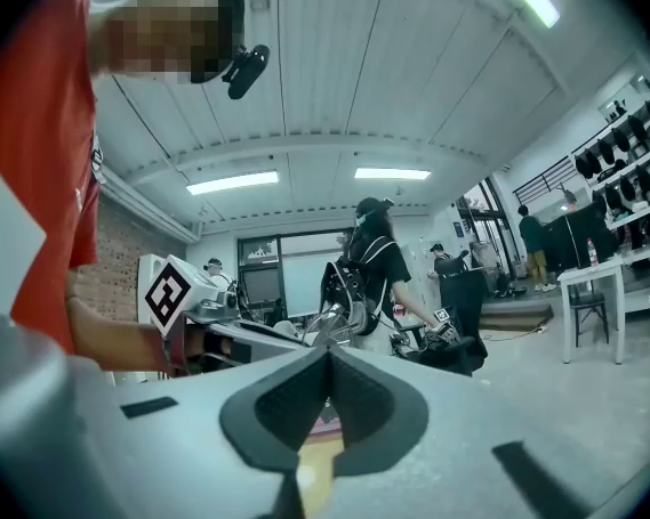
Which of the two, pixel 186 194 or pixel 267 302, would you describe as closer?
pixel 186 194

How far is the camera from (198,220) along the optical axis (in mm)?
3433

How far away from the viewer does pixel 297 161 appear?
2.396 metres

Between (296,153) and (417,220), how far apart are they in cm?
353.6

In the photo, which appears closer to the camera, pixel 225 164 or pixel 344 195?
pixel 225 164

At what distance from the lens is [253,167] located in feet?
7.685

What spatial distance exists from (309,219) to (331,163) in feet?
5.343

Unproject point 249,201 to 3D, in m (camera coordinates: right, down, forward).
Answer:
(-1.490, -1.154, 3.167)

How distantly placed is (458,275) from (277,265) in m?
3.568

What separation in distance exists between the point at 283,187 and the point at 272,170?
94.6 centimetres

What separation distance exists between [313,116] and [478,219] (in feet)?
20.612

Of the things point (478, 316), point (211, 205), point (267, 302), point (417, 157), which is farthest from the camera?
point (267, 302)

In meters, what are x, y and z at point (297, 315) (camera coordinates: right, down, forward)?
(-0.619, 1.258, 3.739)

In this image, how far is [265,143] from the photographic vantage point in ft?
6.155

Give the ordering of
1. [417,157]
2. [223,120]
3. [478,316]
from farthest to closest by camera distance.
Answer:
[417,157] → [223,120] → [478,316]

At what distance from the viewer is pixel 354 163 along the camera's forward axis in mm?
2575

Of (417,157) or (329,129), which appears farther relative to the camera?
(417,157)

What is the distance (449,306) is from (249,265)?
3.921 metres

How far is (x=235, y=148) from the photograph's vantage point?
1830mm

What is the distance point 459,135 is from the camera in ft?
6.286

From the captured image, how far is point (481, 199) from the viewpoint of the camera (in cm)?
501.1

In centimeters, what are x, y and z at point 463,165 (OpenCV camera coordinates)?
(262.7, -180.2, 252.1)

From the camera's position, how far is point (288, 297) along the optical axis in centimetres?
382.1
